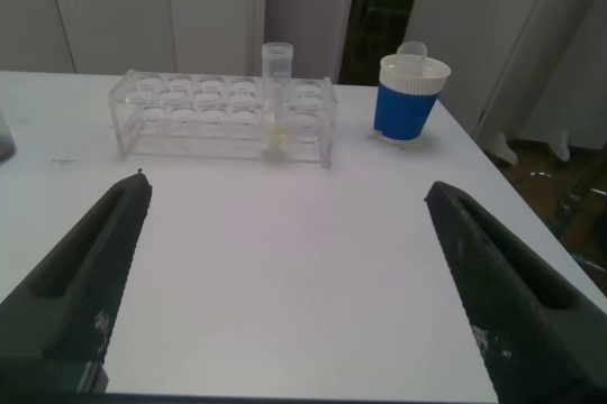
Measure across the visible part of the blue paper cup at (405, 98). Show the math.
Real size ≈ 6.3 cm
Edge pixels: (378, 95), (434, 102)
Size in pixels = √((434 - 378)² + (102 - 95)²) = 56 px
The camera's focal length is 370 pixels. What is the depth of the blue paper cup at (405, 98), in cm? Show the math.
Distance from the camera = focal length × real size / size in pixels = 370 × 6.3 / 56 = 41.6 cm
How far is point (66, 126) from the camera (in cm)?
47.1
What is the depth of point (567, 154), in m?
1.728
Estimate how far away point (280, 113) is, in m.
0.384
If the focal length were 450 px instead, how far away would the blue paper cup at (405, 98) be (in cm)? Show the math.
Distance from the camera = focal length × real size / size in pixels = 450 × 6.3 / 56 = 50.6 cm
